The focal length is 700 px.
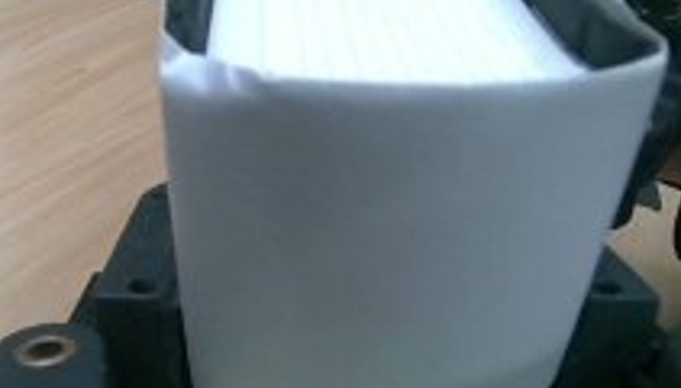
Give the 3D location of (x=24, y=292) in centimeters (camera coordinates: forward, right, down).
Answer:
(29.3, -13.8, 4.3)

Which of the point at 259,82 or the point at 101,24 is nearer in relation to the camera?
the point at 259,82

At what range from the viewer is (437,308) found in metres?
0.064

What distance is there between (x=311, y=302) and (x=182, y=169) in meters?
0.017

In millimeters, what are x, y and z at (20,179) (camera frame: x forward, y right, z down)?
(352, -168, -8)

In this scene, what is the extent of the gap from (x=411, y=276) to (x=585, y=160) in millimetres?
17

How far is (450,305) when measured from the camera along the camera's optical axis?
0.064 m

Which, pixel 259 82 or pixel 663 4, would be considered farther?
pixel 663 4

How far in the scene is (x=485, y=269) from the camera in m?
0.063

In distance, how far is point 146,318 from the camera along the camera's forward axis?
0.240ft

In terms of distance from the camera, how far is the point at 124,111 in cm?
42.3

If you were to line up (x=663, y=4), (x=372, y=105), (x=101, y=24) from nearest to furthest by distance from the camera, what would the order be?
1. (x=372, y=105)
2. (x=663, y=4)
3. (x=101, y=24)

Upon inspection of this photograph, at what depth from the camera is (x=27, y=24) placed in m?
0.488

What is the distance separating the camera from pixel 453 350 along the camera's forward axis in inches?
2.67

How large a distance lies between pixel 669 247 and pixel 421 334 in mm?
388

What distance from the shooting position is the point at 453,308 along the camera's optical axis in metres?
0.064

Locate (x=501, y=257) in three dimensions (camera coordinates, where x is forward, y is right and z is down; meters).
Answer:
(0.062, 0.014, 0.005)

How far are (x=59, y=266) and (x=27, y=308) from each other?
29 millimetres

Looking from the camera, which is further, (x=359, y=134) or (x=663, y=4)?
(x=663, y=4)

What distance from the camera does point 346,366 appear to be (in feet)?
0.221

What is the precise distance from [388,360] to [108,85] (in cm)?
41.5

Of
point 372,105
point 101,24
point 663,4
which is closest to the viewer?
point 372,105
